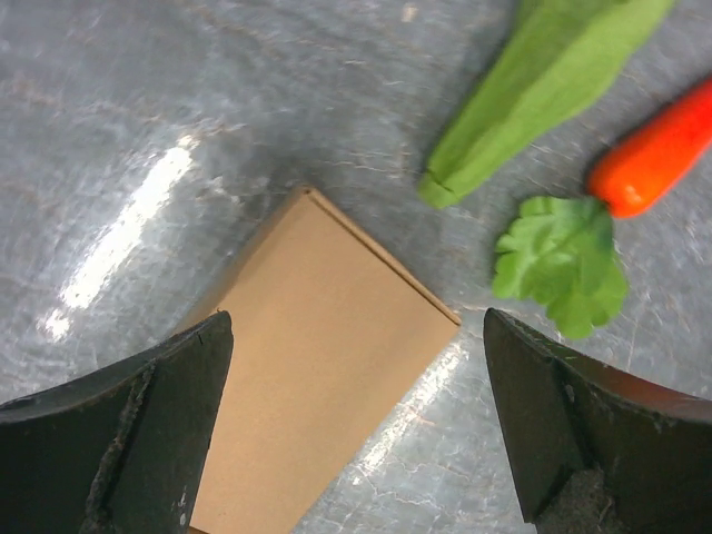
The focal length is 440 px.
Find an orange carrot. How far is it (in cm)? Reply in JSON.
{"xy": [639, 171], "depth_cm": 27.9}
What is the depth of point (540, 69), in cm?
23.3
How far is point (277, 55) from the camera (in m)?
0.237
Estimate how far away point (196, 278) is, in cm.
25.2
